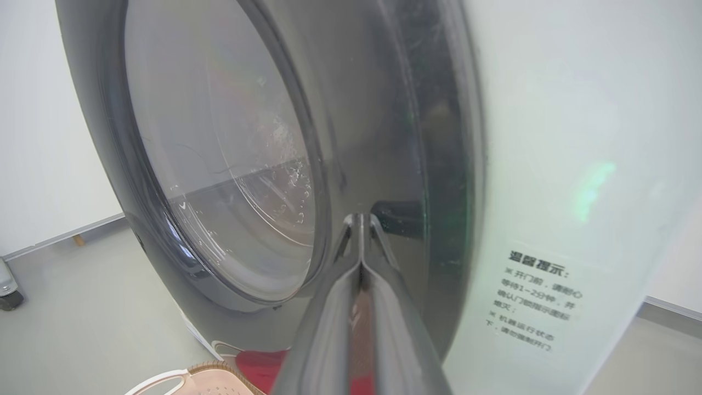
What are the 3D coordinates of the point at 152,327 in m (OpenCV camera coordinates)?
(-0.473, 0.262, 0.625)

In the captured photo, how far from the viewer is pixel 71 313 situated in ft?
2.154

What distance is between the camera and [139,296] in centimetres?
71.7

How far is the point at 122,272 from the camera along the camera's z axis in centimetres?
80.5

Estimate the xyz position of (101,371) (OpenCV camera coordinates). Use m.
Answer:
(-0.511, 0.317, 0.520)

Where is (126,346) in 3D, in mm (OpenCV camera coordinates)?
(-501, 288, 576)

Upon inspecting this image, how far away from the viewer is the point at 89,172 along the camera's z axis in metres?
0.815

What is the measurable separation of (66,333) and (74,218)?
15.49 inches

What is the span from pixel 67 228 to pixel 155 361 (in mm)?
603

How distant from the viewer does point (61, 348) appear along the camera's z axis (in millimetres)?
565

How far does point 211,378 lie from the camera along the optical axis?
382 millimetres

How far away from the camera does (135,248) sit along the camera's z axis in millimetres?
923

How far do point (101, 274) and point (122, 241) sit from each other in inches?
8.01

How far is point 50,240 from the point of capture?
776 millimetres

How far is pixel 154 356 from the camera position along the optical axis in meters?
0.556
